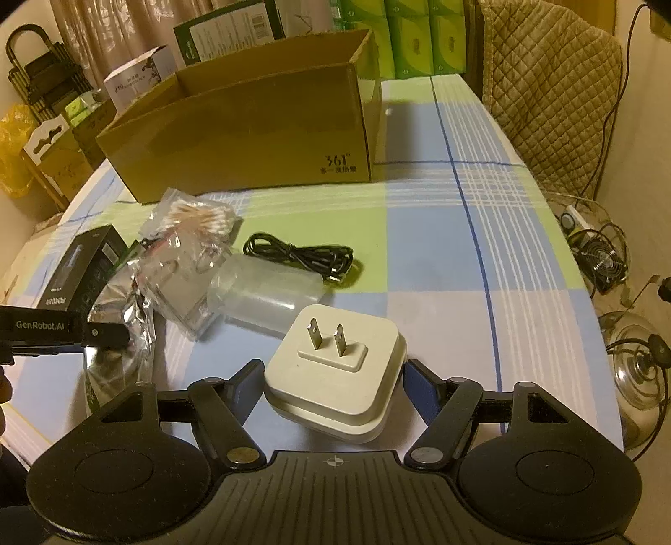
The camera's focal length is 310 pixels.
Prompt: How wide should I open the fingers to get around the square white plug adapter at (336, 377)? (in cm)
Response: about 5 centimetres

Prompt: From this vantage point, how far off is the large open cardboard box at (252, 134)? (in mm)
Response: about 272 millimetres

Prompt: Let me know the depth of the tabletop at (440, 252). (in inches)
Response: about 10 inches

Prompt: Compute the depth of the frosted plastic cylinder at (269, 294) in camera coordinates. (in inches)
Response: about 8 inches

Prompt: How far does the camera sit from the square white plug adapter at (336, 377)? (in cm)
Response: about 12 centimetres

